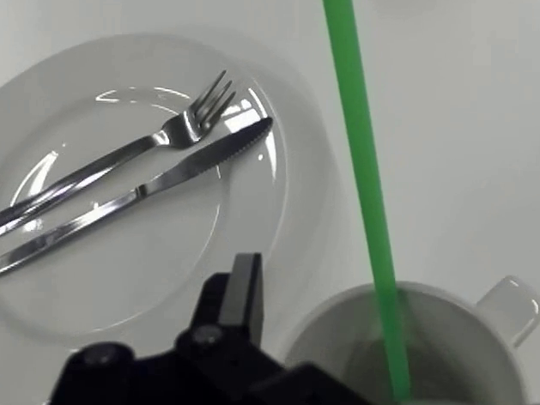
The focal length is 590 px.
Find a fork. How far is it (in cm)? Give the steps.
Pixel: (188, 126)
Endpoints: (17, 227), (234, 91)
Size in the image = √((234 - 17)² + (227 - 91)²) = 256 px
Physical size ≈ 16.4 cm
Depth = focal length · physical size / size in the image = 590 · 16.4 / 256 = 37.8 cm
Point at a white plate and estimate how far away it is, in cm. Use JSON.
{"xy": [112, 287], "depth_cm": 34.5}
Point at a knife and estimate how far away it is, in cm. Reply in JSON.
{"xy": [211, 156], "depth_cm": 35.0}
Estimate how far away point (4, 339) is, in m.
0.335
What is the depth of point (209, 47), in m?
0.394
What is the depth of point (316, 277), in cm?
32.6
